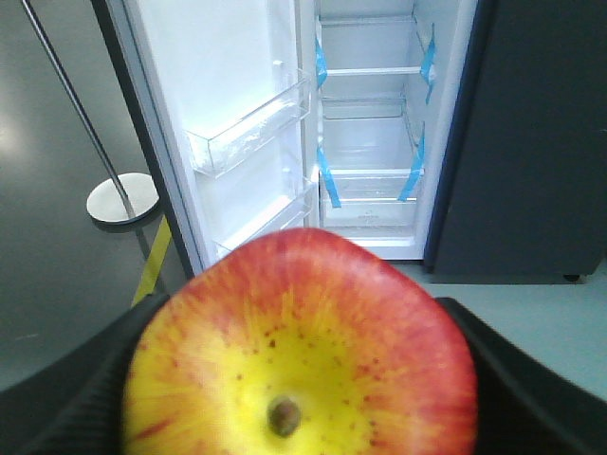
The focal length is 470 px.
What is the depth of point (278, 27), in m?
0.867
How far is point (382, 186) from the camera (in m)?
1.349
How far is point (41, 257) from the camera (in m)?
1.635
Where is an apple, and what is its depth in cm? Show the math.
Position in the image: (302, 348)
Opposite edges: (139, 341), (465, 341)
Size in the image = 465 - 139 = 326 px
True size: about 6.3 cm
Distance = focal length * true size / size in the image = 470 * 6.3 / 326 = 9.1 cm
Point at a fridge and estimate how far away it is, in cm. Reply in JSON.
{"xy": [285, 114], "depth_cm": 90.2}
